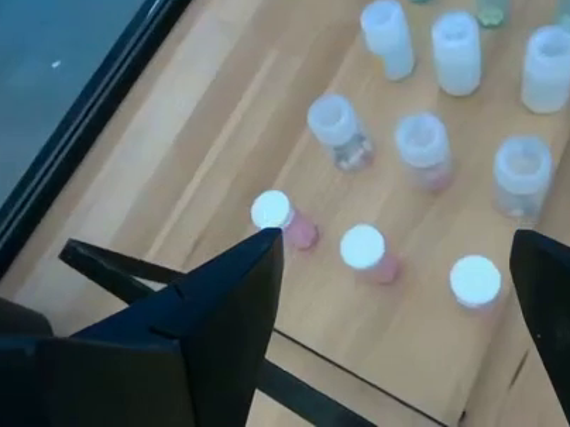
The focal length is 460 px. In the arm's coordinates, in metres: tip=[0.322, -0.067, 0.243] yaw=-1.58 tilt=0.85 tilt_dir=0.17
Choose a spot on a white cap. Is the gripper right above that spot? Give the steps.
White cap: pixel (474, 276)
Spot straight below the gripper: (439, 355)
Error right in the picture ≈ 0.025 m
Error up in the picture ≈ 0.032 m
Picture right, in the arm's axes = (cos(yaw), sin(yaw)) = (cos(-1.58), sin(-1.58)) = (-0.009, -1.000)
Picture up, in the arm's axes = (-sin(yaw), cos(yaw)) = (1.000, -0.009)
Move = error right × picture right + error up × picture up = 0.025 × (-0.009, -1.000) + 0.032 × (1.000, -0.009) = (0.032, -0.025) m
Goal = tip + move = (0.322, -0.067) + (0.032, -0.025) = (0.354, -0.092) m
Distance to move = √(0.032² + (-0.025)²) = 0.041 m
Lined up (within 0.02 m)? 0.041 ≥ 0.02, so no
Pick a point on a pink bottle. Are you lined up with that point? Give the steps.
Pink bottle: pixel (274, 214)
Spot straight below the gripper: (439, 355)
Error right in the picture ≈ -0.095 m
Error up in the picture ≈ 0.080 m
Picture right, in the arm's axes = (cos(yaw), sin(yaw)) = (cos(-1.58), sin(-1.58)) = (-0.009, -1.000)
Picture up, in the arm's axes = (-sin(yaw), cos(yaw)) = (1.000, -0.009)
Move = error right × picture right + error up × picture up = -0.095 × (-0.009, -1.000) + 0.080 × (1.000, -0.009) = (0.081, 0.094) m
Goal = tip + move = (0.322, -0.067) + (0.081, 0.094) = (0.403, 0.027) m
Distance to move = √(0.081² + 0.094²) = 0.124 m
Lined up (within 0.02 m)? 0.124 ≥ 0.02, so no
